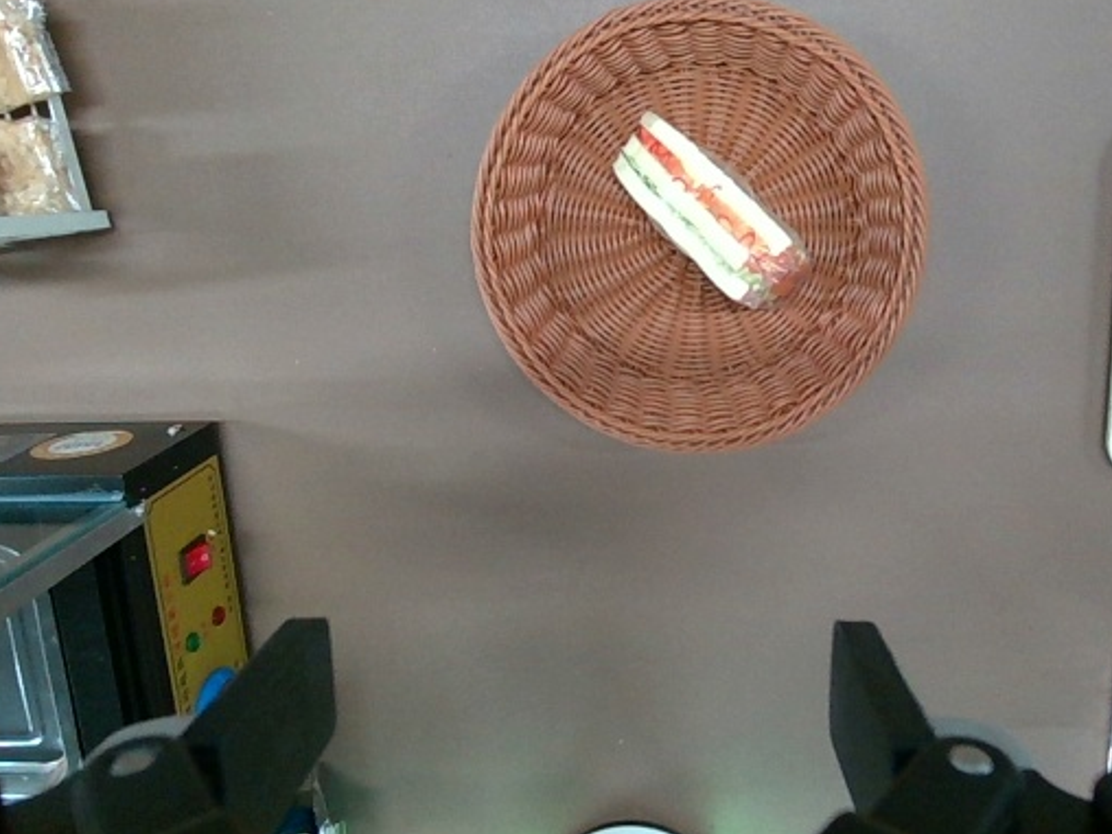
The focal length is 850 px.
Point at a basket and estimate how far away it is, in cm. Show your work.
Position in the image: (609, 318)
Edge pixels: (473, 222), (924, 222)
Size in pixels = 924 - 473 = 451 px
Physical size ~ 28.8 cm
Distance = focal length * physical size / size in pixels = 850 * 28.8 / 451 = 54.3 cm
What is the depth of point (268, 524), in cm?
65.9
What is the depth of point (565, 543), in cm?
65.7
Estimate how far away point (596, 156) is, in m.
0.578
